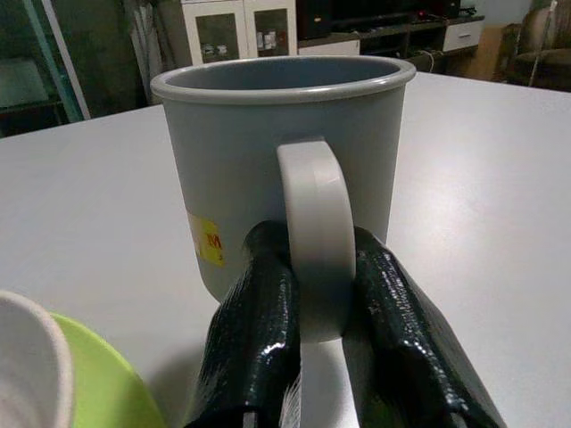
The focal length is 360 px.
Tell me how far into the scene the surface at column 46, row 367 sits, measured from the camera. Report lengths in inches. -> 4.7 in
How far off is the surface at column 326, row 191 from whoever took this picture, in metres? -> 0.070 m
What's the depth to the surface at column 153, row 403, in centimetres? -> 14.9 cm
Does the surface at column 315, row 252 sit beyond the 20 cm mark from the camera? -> no
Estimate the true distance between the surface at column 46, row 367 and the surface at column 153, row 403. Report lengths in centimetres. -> 4.7 cm
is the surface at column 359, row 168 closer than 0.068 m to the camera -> no
